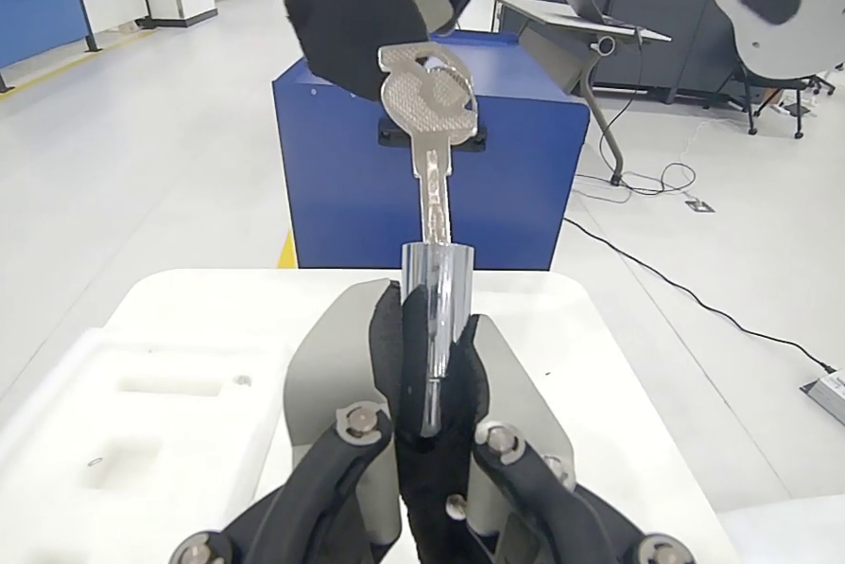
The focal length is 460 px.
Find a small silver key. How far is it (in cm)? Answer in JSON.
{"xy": [431, 101], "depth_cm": 12.6}
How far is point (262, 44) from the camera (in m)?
4.506
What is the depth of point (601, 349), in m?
0.537
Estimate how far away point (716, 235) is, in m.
2.177
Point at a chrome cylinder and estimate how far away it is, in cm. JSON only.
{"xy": [439, 268], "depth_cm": 11.2}
